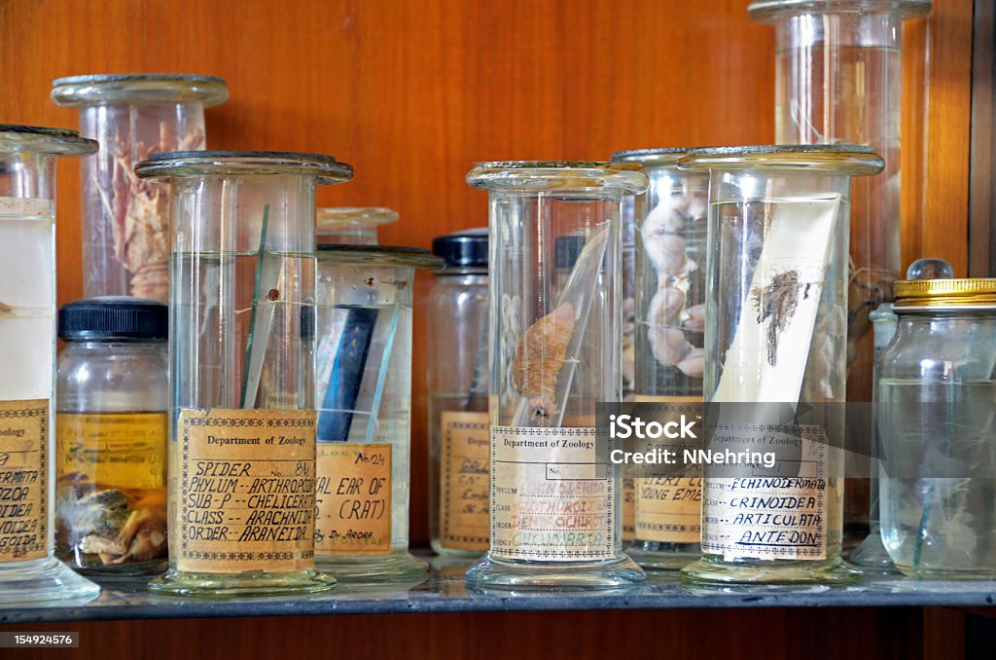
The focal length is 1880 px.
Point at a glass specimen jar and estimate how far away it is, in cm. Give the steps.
Pixel: (243, 370)
Edge pixels: (240, 594), (243, 152)
Size in pixels = sqrt((243 - 240)^2 + (594 - 152)^2) = 442 px
Actual size ≈ 20.1 cm
Depth = focal length * actual size / size in pixels = 1880 * 20.1 / 442 = 85.5 cm
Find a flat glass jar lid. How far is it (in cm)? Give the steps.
Pixel: (244, 165)
Edge pixels: (136, 165), (351, 166)
Size in pixels = sqrt((351 - 136)^2 + (166 - 165)^2) = 215 px
Actual size ≈ 9.7 cm
Depth = focal length * actual size / size in pixels = 1880 * 9.7 / 215 = 84.8 cm
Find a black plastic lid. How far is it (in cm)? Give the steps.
Pixel: (114, 319)
Edge pixels: (58, 320), (168, 318)
Size in pixels = sqrt((168 - 58)^2 + (320 - 318)^2) = 110 px
Actual size ≈ 5.2 cm
Depth = focal length * actual size / size in pixels = 1880 * 5.2 / 110 = 88.9 cm
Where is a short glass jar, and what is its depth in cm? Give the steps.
Pixel: (459, 398)
Edge pixels: (459, 234), (459, 553)
Size in pixels = 553 - 234 = 319 px
Actual size ≈ 16.7 cm
Depth = focal length * actual size / size in pixels = 1880 * 16.7 / 319 = 98.4 cm
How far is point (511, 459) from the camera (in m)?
0.860
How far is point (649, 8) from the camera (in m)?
1.043
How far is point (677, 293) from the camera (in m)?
0.937
